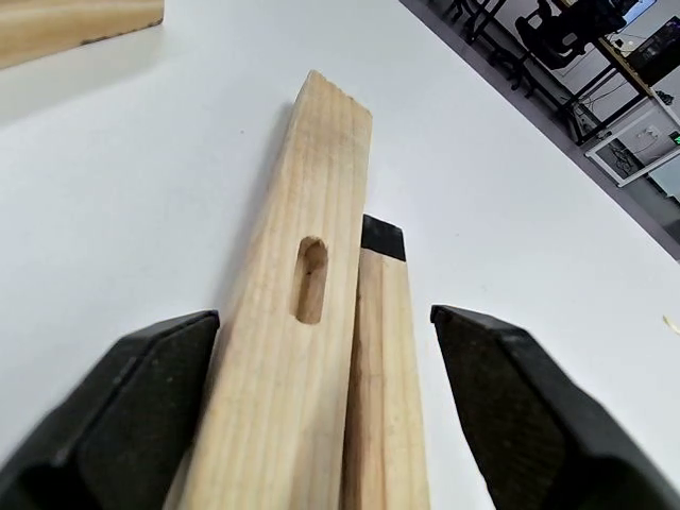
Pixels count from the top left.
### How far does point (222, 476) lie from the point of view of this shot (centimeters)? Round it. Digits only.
7

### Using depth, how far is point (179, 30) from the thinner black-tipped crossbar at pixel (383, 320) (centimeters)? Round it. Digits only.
18

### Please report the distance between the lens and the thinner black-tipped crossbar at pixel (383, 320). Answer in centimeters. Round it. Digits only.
11

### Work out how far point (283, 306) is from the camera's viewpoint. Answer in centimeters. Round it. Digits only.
9

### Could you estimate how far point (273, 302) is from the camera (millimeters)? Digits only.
94

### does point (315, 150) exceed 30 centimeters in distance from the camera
no

